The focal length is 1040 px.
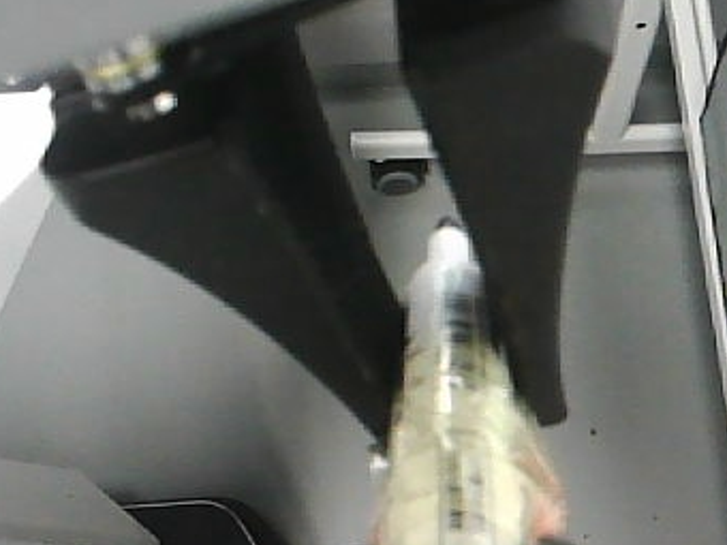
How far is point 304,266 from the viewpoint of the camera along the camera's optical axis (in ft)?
0.40

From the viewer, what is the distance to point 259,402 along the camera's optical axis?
1.13 meters

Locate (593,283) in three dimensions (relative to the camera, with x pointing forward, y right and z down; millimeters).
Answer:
(1153, 257, 11)

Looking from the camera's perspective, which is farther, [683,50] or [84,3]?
[683,50]

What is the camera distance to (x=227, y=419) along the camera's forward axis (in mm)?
1121

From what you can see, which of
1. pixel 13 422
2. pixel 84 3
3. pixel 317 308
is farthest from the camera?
pixel 13 422

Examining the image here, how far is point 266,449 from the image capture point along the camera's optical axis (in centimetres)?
110.3

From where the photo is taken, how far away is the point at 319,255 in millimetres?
124

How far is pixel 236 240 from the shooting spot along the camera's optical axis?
0.381 ft

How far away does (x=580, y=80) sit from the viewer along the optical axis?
0.10 metres

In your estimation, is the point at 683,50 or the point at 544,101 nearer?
the point at 544,101

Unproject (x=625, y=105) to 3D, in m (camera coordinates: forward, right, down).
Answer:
(1.072, 0.270, -0.172)

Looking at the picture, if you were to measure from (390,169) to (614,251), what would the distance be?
10.64 inches

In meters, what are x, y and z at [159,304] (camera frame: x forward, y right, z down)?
(1.186, -0.224, 0.037)

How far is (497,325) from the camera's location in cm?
14.4

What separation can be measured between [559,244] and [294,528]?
38.62 inches

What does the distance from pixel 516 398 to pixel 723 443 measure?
1004 millimetres

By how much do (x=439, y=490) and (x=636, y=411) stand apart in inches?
40.13

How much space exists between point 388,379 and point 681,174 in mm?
1126

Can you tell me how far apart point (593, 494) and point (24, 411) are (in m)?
0.60

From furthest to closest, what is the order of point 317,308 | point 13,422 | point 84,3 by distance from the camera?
point 13,422
point 317,308
point 84,3

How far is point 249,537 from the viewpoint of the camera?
93.8 centimetres

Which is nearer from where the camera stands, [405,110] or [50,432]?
[50,432]
